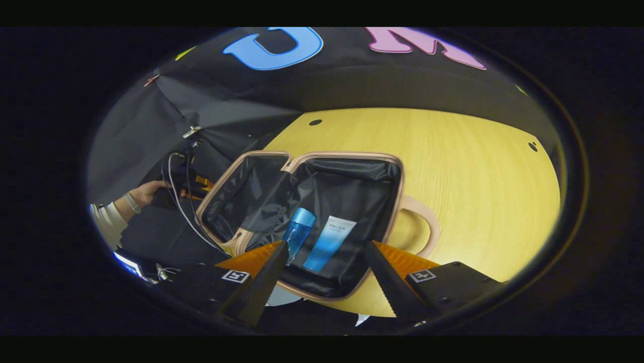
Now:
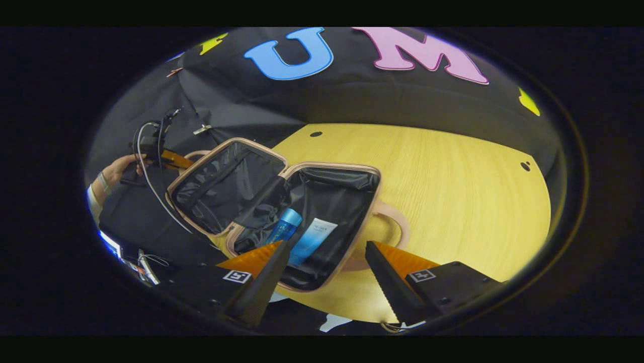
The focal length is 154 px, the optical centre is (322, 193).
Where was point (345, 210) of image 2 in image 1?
[363, 205]
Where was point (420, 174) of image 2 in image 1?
[436, 159]
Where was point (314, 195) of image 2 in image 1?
[325, 189]
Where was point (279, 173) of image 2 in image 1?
[283, 167]
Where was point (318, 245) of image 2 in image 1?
[338, 247]
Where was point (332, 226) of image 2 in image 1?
[351, 224]
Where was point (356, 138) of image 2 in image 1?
[361, 123]
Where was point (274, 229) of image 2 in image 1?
[286, 232]
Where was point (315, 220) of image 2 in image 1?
[330, 218]
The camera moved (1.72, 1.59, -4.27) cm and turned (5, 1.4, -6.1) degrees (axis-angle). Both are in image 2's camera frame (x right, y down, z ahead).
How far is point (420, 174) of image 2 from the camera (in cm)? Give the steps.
Match in image 1: (436, 159)
Lens distortion: too large to triangulate
Depth by eye ≈ 32.3 cm
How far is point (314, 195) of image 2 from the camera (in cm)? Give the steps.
Match in image 1: (325, 189)
Lens distortion: small
Corrected for the turn = (325, 189) rotated by (-5, -1.4, 6.1) degrees = (321, 203)
Parallax in y = 203 - 195 = 8 px, too small to triangulate
Depth by eye ≈ 35.7 cm
